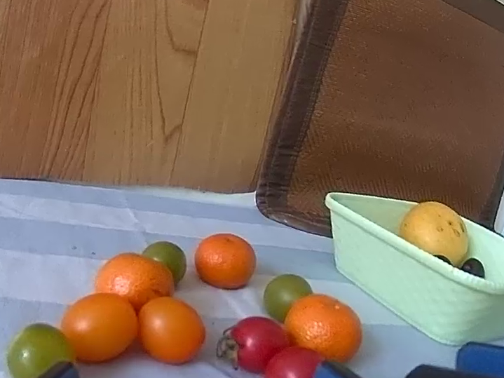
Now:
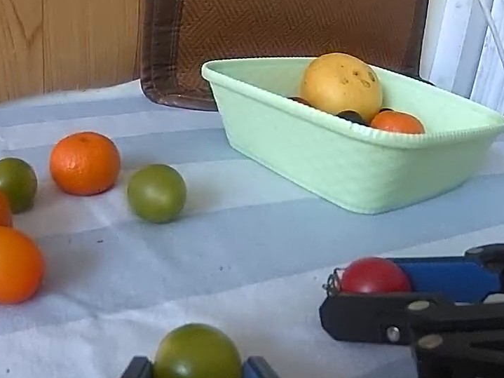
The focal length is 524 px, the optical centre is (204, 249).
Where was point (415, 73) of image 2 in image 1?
[491, 226]
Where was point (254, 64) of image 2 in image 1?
[367, 201]
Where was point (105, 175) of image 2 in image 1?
[243, 274]
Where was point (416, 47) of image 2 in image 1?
[495, 201]
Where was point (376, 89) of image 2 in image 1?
[464, 239]
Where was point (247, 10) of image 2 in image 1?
[358, 148]
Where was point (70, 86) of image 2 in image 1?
[193, 186]
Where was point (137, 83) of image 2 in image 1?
[251, 196]
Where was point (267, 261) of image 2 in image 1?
[371, 369]
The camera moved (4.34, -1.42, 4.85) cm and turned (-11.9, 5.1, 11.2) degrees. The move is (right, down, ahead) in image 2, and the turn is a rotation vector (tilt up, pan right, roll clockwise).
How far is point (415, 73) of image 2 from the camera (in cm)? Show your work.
Match in image 1: (491, 226)
Lens distortion: too large to triangulate
Depth ≈ 63.8 cm
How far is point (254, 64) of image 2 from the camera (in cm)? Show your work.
Match in image 1: (367, 201)
Lens distortion: too large to triangulate
Depth ≈ 37.3 cm
